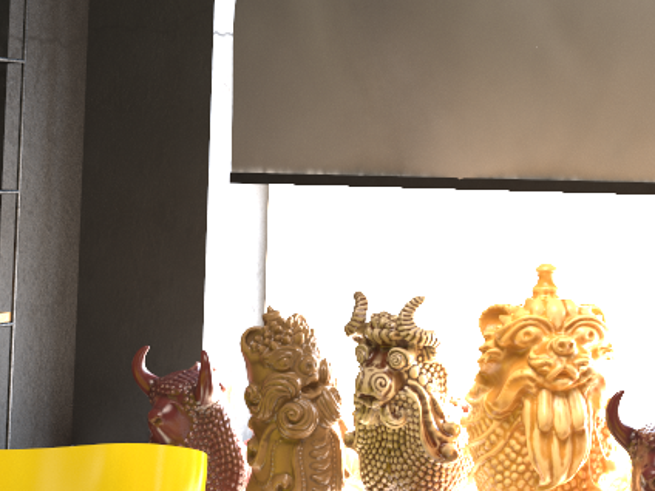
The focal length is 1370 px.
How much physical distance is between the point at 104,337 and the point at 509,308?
5.50 feet

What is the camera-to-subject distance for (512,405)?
2518 millimetres

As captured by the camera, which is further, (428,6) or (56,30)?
(56,30)

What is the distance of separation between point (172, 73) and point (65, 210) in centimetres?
49

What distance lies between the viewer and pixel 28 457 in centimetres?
244

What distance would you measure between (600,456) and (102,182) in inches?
73.4

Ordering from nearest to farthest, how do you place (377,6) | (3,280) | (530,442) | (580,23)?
1. (530,442)
2. (580,23)
3. (377,6)
4. (3,280)

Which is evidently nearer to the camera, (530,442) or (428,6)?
(530,442)

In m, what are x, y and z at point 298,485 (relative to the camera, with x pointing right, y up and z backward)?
(-0.05, -0.48, -2.85)

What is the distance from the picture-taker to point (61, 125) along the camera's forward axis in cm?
389

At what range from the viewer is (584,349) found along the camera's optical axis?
8.21 ft

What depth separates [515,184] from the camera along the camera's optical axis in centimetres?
326

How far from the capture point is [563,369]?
2.46 m

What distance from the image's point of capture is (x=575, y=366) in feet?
8.09

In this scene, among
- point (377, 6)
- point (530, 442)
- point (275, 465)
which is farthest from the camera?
point (377, 6)

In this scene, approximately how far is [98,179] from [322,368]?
4.32ft

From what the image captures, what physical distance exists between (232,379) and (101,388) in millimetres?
367

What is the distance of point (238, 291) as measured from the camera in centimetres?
389

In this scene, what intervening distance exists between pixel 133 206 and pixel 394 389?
140cm

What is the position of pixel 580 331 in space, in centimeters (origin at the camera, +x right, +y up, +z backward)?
(46, -16, -250)

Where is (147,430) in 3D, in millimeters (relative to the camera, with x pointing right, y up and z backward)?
(-476, -489, -3876)

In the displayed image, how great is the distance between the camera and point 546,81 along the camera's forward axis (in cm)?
319
